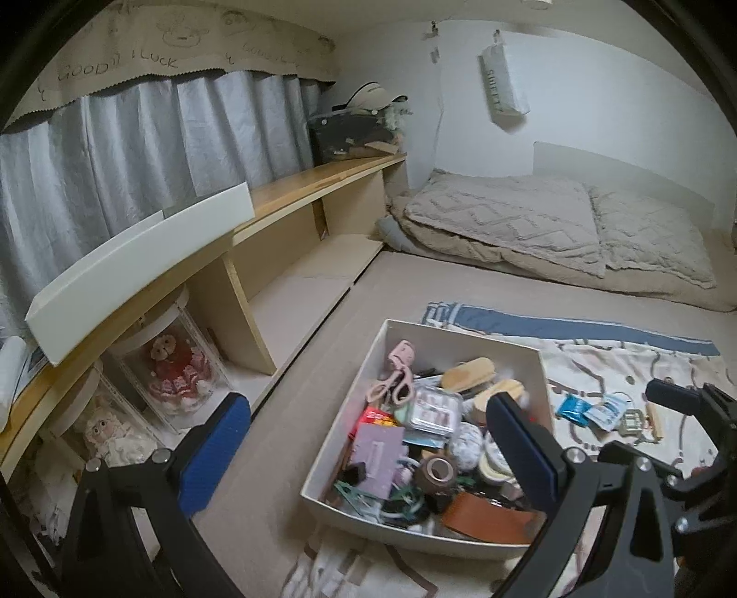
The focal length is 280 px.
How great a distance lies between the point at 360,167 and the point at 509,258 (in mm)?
522

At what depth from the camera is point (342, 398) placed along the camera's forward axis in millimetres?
485

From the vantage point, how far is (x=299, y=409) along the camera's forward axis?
1.542 ft

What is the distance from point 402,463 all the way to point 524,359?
0.254 meters

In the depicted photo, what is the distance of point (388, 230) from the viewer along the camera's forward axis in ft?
2.980

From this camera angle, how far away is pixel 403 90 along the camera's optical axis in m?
0.924

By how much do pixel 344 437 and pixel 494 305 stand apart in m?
0.526

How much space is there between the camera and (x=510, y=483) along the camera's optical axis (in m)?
0.241

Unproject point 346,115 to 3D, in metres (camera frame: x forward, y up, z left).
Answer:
(0.873, 0.751, 0.076)

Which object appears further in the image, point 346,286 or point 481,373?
point 346,286

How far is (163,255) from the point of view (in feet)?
0.741

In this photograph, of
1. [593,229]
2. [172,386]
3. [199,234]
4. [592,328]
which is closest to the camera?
[199,234]

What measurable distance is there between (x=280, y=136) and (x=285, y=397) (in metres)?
0.846

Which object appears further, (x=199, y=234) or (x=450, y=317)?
(x=450, y=317)

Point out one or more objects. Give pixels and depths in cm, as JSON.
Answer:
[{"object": "wooden shelf", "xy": [295, 192], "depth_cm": 48.1}]

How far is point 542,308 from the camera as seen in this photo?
64.7cm

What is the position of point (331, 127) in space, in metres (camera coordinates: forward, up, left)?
(0.921, 0.728, 0.134)

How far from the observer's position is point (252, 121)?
64.8 cm
